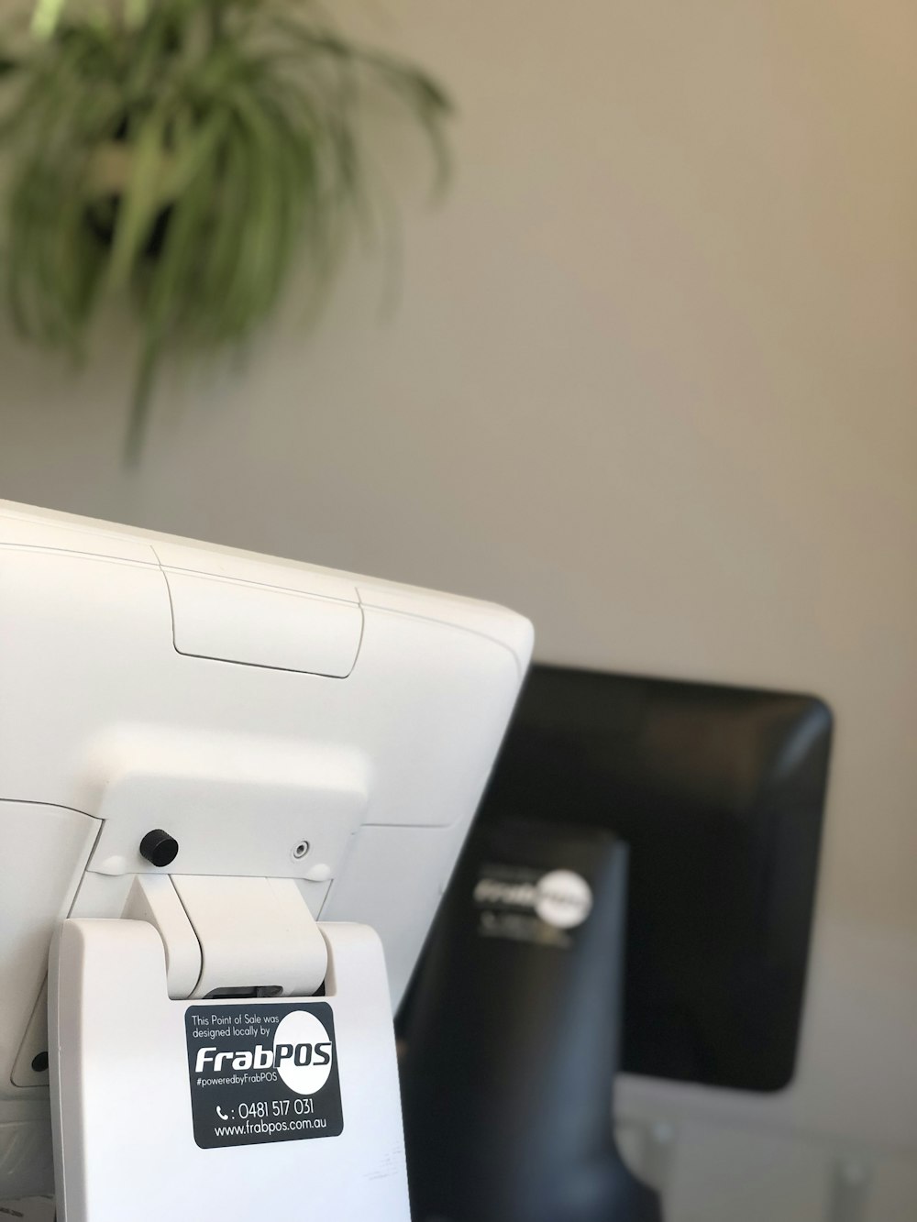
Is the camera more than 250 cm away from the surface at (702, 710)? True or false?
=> false
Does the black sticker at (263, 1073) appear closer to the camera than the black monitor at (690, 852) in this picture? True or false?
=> true
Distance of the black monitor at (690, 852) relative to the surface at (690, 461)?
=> 51.5 cm
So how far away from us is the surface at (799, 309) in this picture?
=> 154.8 cm
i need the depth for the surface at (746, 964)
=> 113.1 cm
